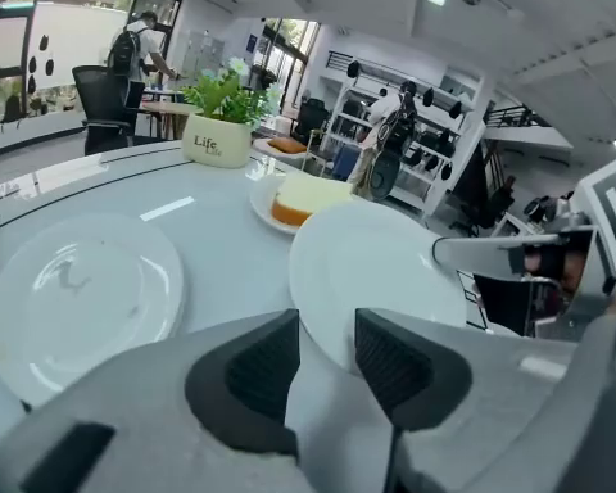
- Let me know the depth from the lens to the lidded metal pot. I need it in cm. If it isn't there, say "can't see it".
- can't see it
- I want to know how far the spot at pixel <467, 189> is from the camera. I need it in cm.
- 399.6 cm
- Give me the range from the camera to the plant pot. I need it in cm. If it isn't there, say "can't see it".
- 27.4 cm
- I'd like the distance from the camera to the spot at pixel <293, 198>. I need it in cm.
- 21.7 cm
